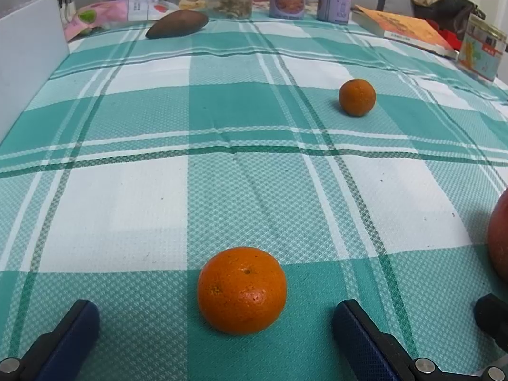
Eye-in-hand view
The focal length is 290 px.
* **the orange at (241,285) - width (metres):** 0.031
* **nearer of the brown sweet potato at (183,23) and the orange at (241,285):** orange
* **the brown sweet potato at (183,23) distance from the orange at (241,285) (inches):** 14.6
